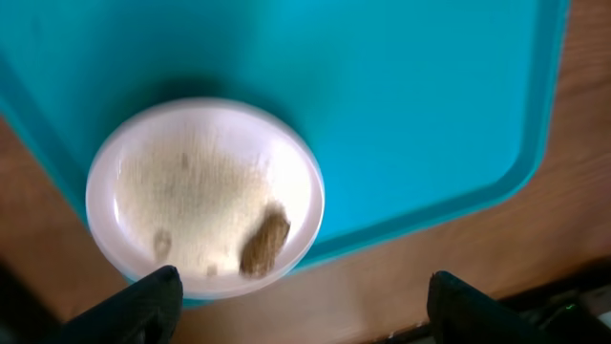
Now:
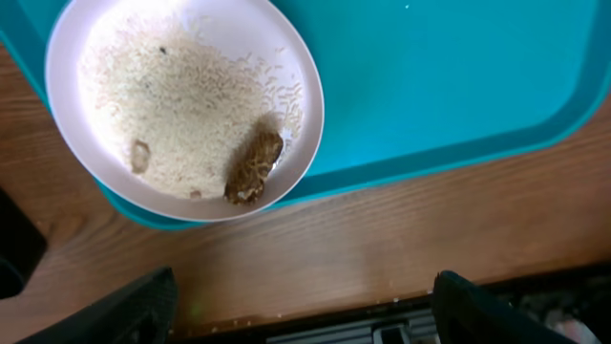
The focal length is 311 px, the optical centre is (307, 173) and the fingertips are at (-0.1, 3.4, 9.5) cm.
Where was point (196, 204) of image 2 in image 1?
[212, 282]
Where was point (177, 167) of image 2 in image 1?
[195, 254]
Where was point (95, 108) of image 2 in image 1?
[125, 212]
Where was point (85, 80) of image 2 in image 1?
[116, 191]
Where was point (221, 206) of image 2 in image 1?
[236, 282]
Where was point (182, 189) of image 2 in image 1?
[200, 271]
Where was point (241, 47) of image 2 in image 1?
[250, 154]
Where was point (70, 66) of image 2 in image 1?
[105, 183]
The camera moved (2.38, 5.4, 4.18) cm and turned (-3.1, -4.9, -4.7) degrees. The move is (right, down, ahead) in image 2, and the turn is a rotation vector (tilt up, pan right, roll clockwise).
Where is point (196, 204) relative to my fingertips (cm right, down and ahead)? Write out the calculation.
Match in image 1: (212, 282)
Lens distortion: small
With the camera's turn undone = (212, 282) rotated by (3.1, 4.9, 4.7) degrees = (234, 255)
Disparity in y = 255 - 204 = 51 px
Pixels from centre = 255 - 173 = 82 px
Depth = (focal length * move down - pixels from centre * move ahead) / disparity = (311 * 5.4 - 82 * 4.18) / 51 = (1679.4 - 342.76) / 51 = 1336.64 / 51 = 26.2 cm
Right of the camera = (x - centre x) * depth / focal length = (196 - 307) * 26.2 / 311 = -9.4 cm
Down from the camera = (y - centre y) * depth / focal length = (204 - 173) * 26.2 / 311 = 2.6 cm
From the fingertips = (right, down, depth) - fingertips = (-9.4, 2.6, 26.2) - (-0.1, 3.4, 9.5) = (-9.3, -0.8, 16.7) cm
Would the fingertips close on that exact spot? no
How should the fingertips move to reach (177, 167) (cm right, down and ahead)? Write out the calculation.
Match in image 1: (195, 254)
Lens distortion: small
With the camera's turn undone = (195, 254) rotated by (3.1, 4.9, 4.7) degrees = (220, 226)
Disparity in y = 226 - 167 = 59 px
Pixels from centre = 226 - 173 = 53 px
Depth = (focal length * move down - pixels from centre * move ahead) / disparity = (311 * 5.4 - 53 * 4.18) / 59 = (1679.4 - 221.54) / 59 = 1457.86 / 59 = 24.7 cm
Right of the camera = (x - centre x) * depth / focal length = (177 - 307) * 24.7 / 311 = -10.3 cm
Down from the camera = (y - centre y) * depth / focal length = (167 - 173) * 24.7 / 311 = -0.5 cm
From the fingertips = (right, down, depth) - fingertips = (-10.3, -0.5, 24.7) - (-0.1, 3.4, 9.5) = (-10.2, -3.9, 15.2) cm
Would the fingertips close on that exact spot? no
